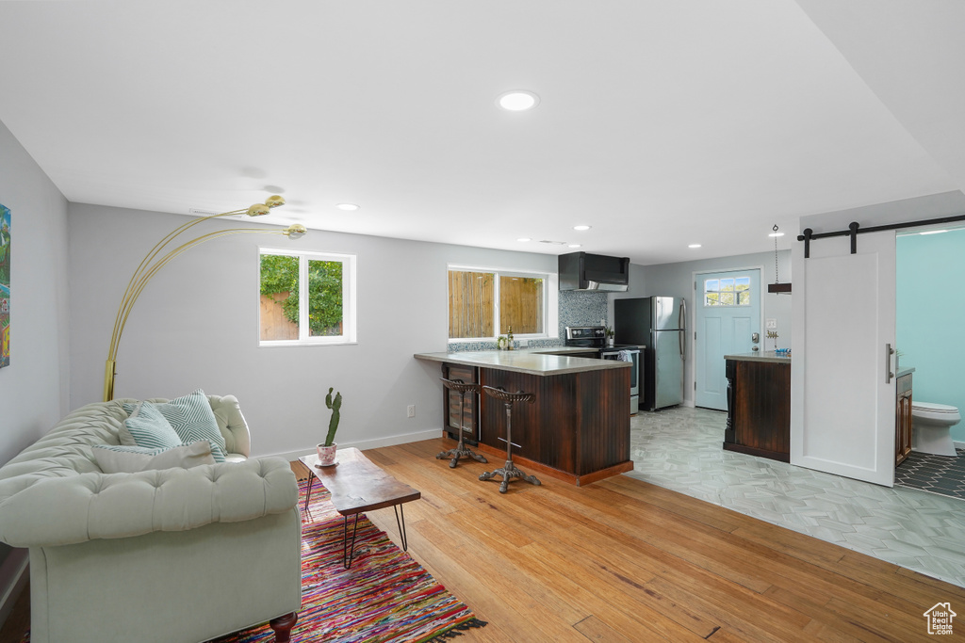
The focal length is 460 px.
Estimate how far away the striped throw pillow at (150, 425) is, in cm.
230.3
